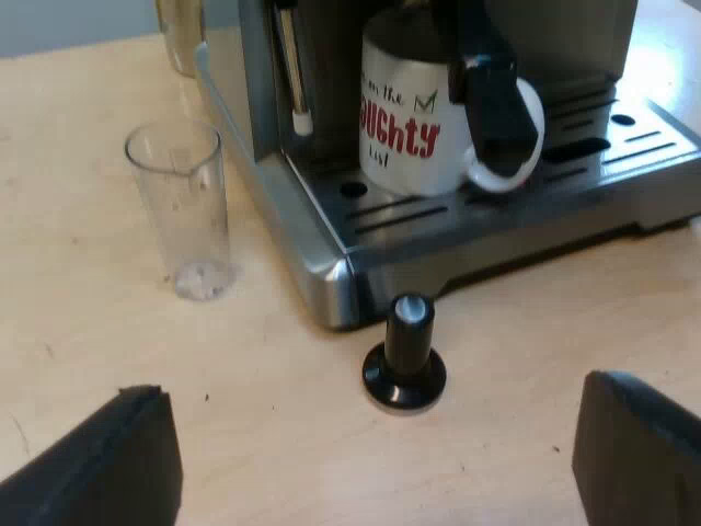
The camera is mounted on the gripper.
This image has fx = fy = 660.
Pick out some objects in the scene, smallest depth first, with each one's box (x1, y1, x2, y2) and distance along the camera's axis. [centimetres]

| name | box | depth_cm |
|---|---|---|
| black portafilter | [430, 0, 539, 178] | 27.4 |
| black coffee tamper | [363, 294, 447, 410] | 37.3 |
| white mug | [359, 36, 544, 196] | 39.9 |
| clear plastic cup | [125, 118, 233, 300] | 40.6 |
| silver espresso machine | [197, 0, 701, 329] | 43.0 |
| clear plastic cup | [156, 0, 204, 77] | 59.5 |

